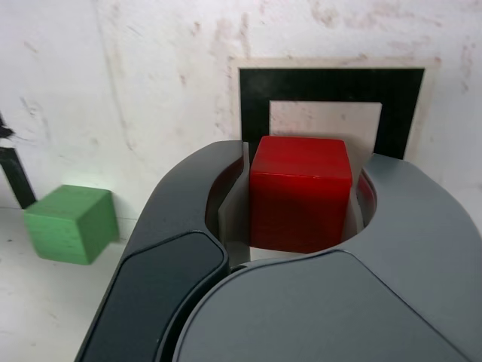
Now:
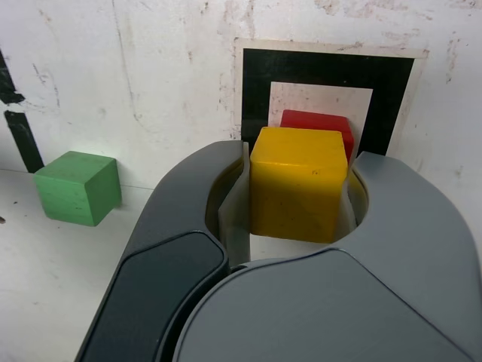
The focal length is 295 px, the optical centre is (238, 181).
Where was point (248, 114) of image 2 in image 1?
[248, 137]
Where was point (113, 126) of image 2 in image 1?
[106, 156]
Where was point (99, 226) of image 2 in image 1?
[94, 264]
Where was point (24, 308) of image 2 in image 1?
[22, 351]
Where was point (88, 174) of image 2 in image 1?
[80, 209]
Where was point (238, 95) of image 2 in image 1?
[236, 117]
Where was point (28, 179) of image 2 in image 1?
[19, 216]
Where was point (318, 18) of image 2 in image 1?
[317, 32]
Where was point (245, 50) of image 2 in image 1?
[240, 70]
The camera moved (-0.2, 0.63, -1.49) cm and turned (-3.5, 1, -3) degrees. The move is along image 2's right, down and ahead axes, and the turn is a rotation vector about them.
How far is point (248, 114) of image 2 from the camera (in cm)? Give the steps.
Match in image 1: (248, 137)
Lens distortion: small
Without the rotation = (248, 137) rotated by (3.5, -1, 3) degrees = (246, 119)
Shift in y = 119 - 114 = 5 px, too small to triangulate
Depth: about 19.3 cm
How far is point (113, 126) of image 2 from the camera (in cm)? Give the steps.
Match in image 1: (106, 156)
Lens distortion: small
Without the rotation = (106, 156) rotated by (3.5, -1, 3) degrees = (101, 130)
Shift in x = 101 - 113 = -12 px
Pixels from centre = 101 - 238 = -137 px
Depth = (focal length * move right - pixels from centre * move ahead) / shift = (295 * (-0.2) - (-137) * (-1.49)) / (-12) = (-59 - 204.13) / (-12) = -263.13 / (-12) = 21.9 cm
